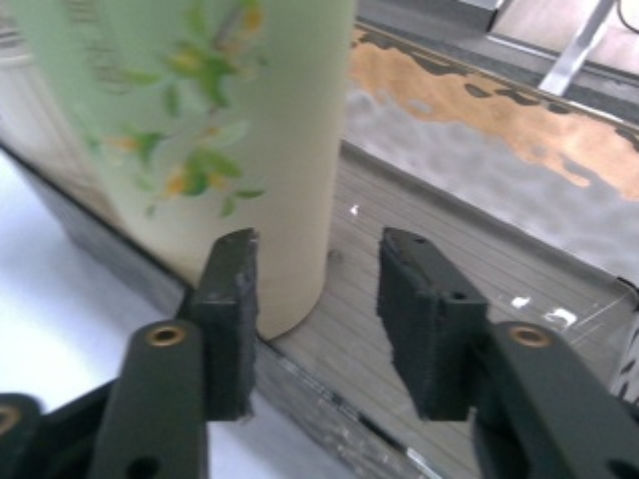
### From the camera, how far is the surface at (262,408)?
0.181m

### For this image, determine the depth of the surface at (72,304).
0.203m

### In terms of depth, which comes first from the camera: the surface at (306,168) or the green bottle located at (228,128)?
the green bottle located at (228,128)

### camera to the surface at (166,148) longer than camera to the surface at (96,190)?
no

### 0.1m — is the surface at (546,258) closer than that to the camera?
no

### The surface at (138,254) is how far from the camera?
0.134m

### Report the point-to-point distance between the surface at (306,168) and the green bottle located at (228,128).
0.027m

